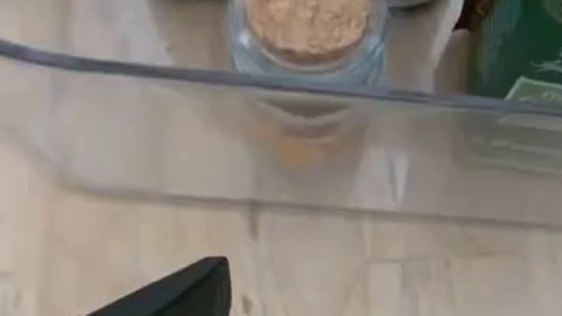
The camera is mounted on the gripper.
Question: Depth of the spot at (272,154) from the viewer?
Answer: 17.3 cm, roughly.

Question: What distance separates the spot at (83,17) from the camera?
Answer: It's roughly 19.9 cm from the lens.

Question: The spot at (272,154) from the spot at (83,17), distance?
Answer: The distance is about 8.4 cm.

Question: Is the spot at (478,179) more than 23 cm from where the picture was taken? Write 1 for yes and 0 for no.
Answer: 0

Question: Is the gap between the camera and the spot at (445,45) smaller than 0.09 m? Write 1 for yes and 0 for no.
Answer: 0

